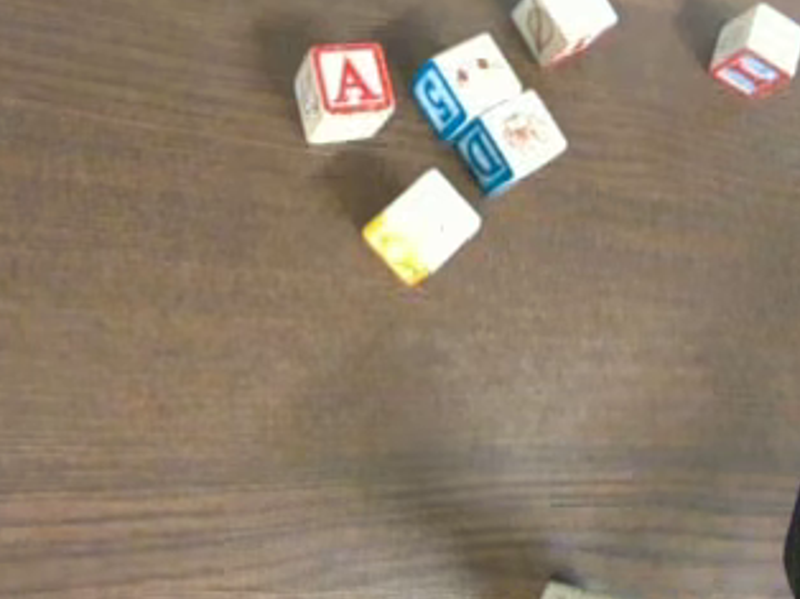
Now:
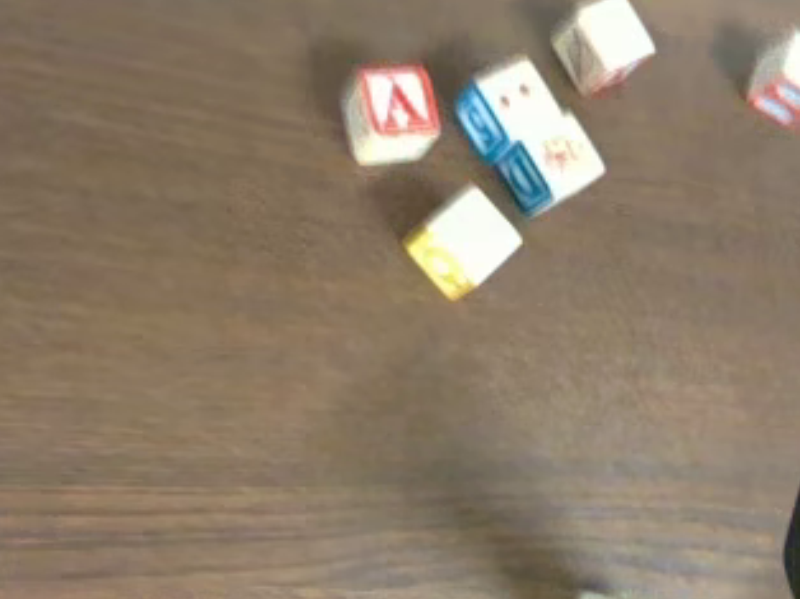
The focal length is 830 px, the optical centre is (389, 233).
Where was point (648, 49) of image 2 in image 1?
[610, 19]
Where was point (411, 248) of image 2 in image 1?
[366, 232]
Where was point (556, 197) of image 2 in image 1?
[517, 175]
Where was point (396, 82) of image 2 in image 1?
[348, 58]
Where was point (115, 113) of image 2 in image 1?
[47, 94]
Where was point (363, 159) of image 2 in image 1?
[314, 139]
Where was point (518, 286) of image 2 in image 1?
[478, 269]
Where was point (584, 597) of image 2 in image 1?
[549, 589]
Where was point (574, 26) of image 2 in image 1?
out of view
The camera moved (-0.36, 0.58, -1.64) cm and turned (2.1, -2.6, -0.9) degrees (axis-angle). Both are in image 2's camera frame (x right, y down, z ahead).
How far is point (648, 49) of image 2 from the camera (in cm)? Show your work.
Same point in image 1: (610, 19)
Lens distortion: small
With the camera's turn undone = (610, 19) rotated by (-2.1, 2.6, 0.9) degrees = (652, 52)
Parallax in x = 652 - 648 = 4 px, too small to triangulate
Depth ≈ 39.7 cm
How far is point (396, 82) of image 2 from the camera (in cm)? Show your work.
Same point in image 1: (348, 58)
Lens distortion: small
With the camera's turn undone = (348, 58) rotated by (-2.1, 2.6, 0.9) degrees = (388, 89)
Parallax in x = 388 - 396 = -8 px, too small to triangulate
Depth ≈ 35.2 cm
